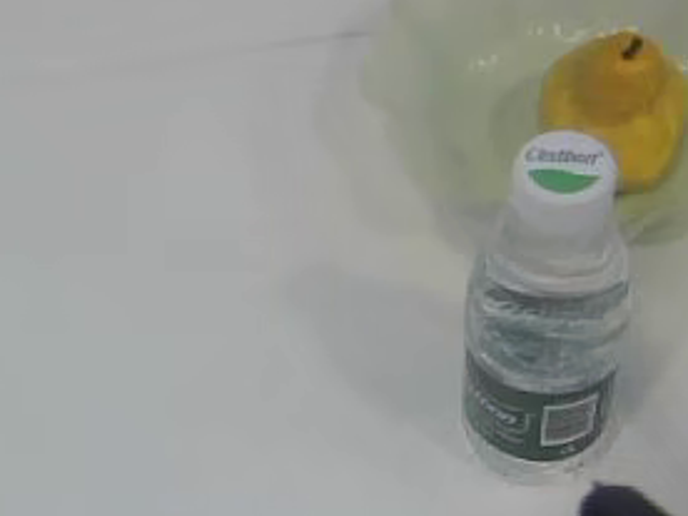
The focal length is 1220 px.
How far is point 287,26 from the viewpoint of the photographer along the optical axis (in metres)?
0.700

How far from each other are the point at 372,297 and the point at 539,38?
18.4 cm

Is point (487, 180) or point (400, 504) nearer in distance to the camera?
point (400, 504)

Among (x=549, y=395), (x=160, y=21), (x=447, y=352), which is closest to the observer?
(x=549, y=395)

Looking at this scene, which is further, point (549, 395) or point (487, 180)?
point (487, 180)

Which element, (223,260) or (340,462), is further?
(223,260)

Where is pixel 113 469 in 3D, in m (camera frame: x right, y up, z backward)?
(-0.103, -0.094, -0.540)

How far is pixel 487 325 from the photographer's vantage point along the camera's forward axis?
446 mm

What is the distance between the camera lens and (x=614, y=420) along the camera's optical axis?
0.540 metres

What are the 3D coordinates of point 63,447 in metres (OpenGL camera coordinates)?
(-0.127, -0.086, -0.549)

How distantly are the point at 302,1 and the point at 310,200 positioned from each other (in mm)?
149

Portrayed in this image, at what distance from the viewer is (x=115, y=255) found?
0.612 meters

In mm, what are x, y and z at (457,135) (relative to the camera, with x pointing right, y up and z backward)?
(58, 63, -635)

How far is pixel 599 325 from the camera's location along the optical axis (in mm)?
433

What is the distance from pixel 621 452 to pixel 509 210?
16.9 cm

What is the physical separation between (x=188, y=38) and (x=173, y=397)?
238 millimetres

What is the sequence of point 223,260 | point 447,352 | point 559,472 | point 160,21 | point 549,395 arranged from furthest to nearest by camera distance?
1. point 160,21
2. point 223,260
3. point 447,352
4. point 559,472
5. point 549,395

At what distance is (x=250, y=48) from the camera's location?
69.2 centimetres

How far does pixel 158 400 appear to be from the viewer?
560 mm

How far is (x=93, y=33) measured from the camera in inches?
27.91

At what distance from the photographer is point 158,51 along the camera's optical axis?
0.696 m

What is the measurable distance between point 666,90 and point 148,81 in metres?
0.280

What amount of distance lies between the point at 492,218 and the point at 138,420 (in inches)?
7.80
